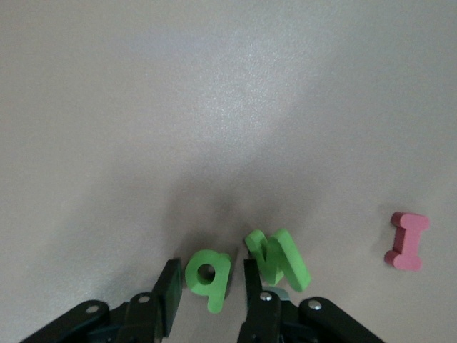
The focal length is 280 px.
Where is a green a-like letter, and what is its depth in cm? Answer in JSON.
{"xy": [213, 287], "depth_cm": 15.4}
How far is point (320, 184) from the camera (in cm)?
15.9
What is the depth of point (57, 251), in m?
0.157
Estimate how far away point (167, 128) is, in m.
0.155
